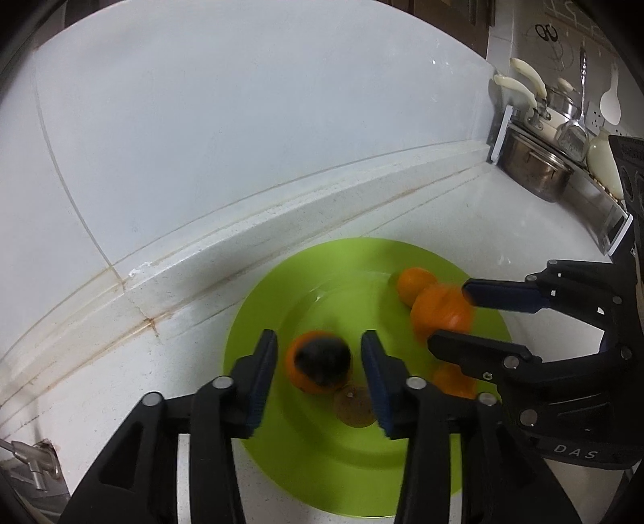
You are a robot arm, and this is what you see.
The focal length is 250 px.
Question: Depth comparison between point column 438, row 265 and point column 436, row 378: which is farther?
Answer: Point column 438, row 265

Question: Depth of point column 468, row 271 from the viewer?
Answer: ~0.22 metres

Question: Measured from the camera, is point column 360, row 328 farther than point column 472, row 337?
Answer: Yes

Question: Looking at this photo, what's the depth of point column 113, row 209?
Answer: ~0.12 metres

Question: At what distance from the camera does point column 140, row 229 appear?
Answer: ~0.14 metres

